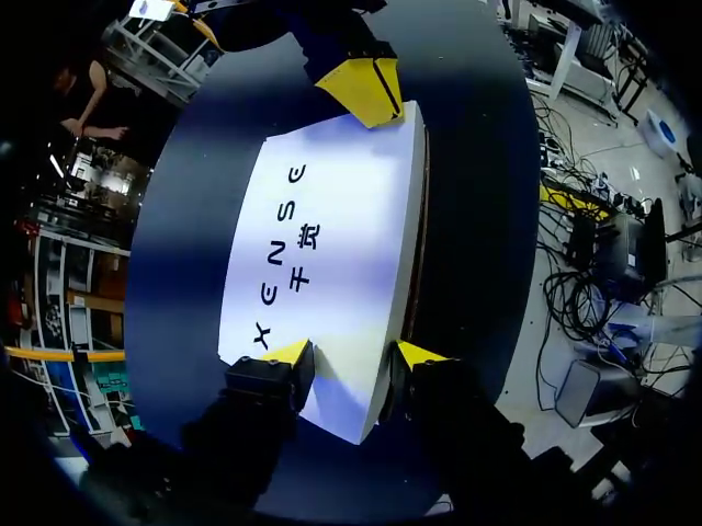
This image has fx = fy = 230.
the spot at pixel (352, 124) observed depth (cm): 13.9
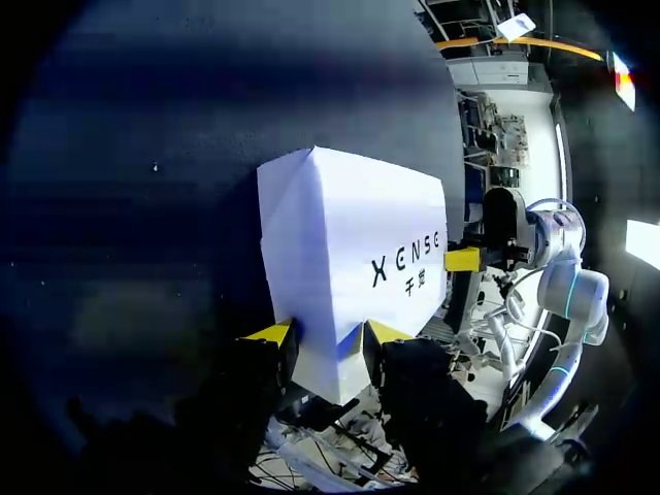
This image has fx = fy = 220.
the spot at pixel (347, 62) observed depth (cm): 14.6
